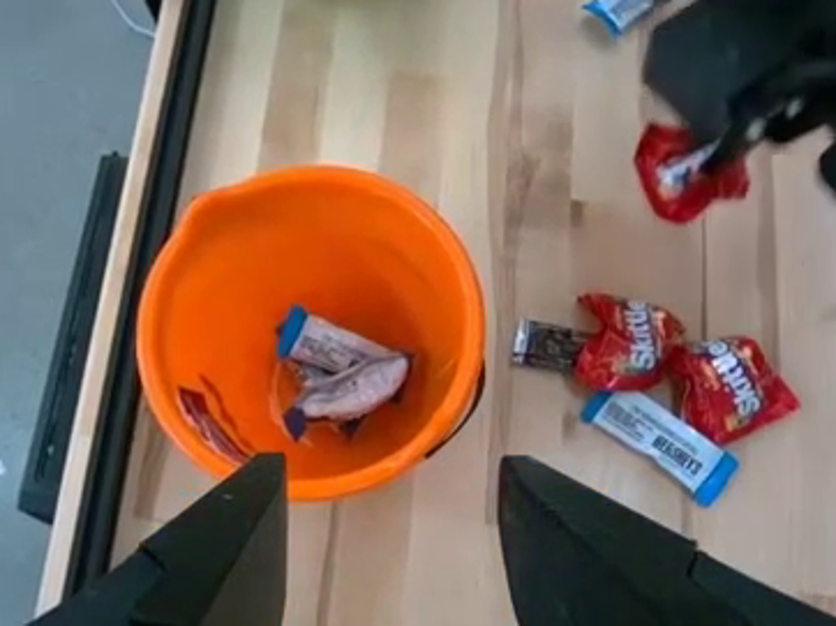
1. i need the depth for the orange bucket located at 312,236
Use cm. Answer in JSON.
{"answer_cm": 41.1}
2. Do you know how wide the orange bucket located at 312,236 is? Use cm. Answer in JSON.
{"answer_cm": 16.6}
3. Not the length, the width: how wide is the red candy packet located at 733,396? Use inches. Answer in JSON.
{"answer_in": 2.2}
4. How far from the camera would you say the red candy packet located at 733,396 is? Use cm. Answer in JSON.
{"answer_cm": 44.0}
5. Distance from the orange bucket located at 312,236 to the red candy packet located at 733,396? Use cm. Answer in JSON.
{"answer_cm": 26.5}
